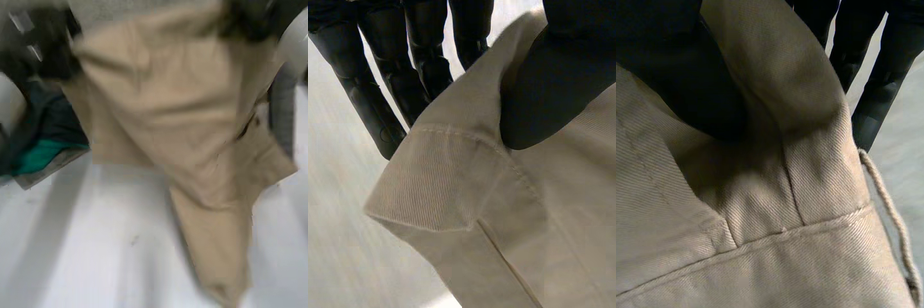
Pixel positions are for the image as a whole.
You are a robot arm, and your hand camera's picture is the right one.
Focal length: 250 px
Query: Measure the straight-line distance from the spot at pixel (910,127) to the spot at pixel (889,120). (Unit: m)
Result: around 0.055 m
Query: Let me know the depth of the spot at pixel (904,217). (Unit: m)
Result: around 0.580 m
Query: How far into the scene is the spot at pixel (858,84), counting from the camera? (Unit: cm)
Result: around 67.3 cm
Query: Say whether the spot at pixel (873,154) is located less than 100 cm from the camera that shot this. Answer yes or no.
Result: yes
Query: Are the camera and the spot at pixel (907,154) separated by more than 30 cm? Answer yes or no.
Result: yes
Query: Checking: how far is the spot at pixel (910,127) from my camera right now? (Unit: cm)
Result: around 62.0 cm
